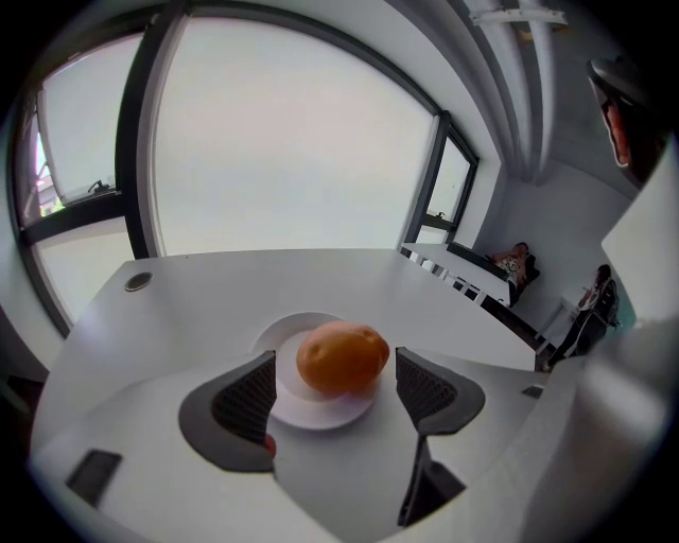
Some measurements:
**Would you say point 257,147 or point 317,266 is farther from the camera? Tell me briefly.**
Looks like point 257,147.

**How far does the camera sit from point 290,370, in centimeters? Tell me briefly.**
Roughly 17.3 cm from the viewpoint.

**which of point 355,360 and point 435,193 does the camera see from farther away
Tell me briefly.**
Point 435,193, it's more distant.

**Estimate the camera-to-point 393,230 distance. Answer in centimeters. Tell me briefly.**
It's 122.6 cm away.

